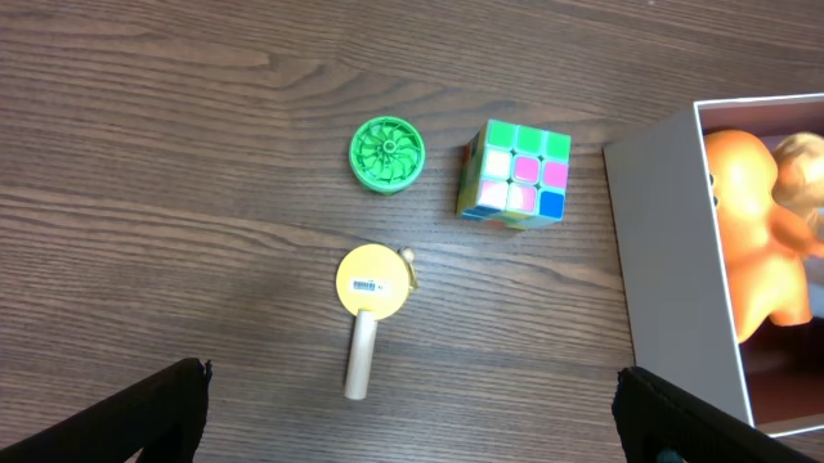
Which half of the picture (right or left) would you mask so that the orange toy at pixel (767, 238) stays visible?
Left.
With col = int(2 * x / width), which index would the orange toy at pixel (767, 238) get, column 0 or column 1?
Column 1.
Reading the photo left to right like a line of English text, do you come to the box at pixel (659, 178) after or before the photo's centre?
After.
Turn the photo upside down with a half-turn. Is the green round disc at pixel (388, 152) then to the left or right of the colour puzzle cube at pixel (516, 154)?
Right.
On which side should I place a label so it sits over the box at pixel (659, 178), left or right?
Right.
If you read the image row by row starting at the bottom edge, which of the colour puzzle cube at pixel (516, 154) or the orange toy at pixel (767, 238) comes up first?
The orange toy.
